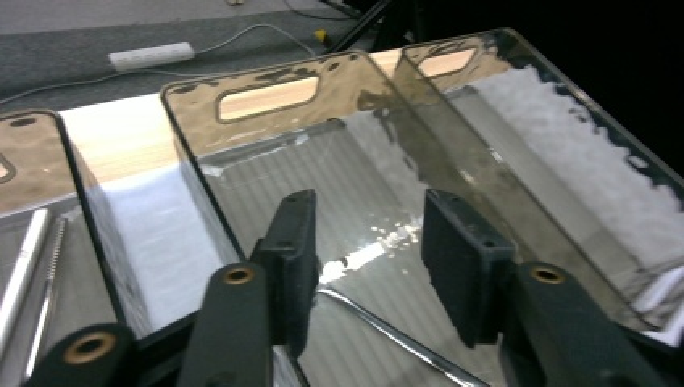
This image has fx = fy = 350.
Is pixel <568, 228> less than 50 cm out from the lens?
Yes
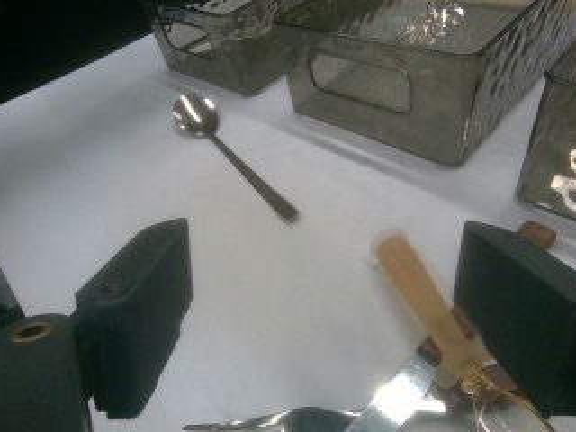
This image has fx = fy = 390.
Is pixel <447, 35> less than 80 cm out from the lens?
Yes
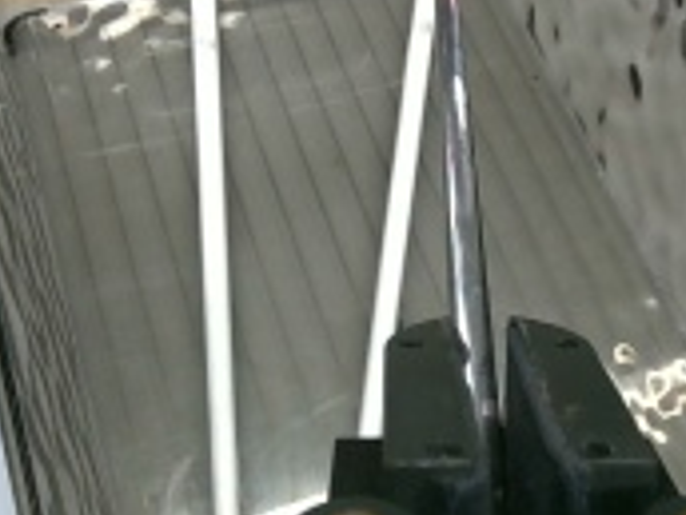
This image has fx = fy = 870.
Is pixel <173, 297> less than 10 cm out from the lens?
No
